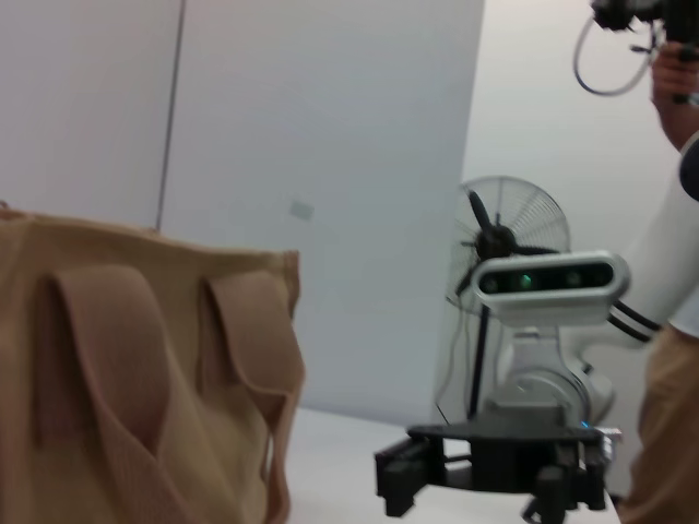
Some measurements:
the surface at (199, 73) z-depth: 0.90 metres
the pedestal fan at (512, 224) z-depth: 2.49 metres
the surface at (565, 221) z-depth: 2.46 metres
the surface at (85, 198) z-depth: 0.74 metres
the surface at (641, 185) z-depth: 2.37 metres
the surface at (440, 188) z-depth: 0.84 metres
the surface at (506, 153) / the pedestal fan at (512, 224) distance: 0.26 metres
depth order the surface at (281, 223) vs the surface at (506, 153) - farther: the surface at (506, 153)
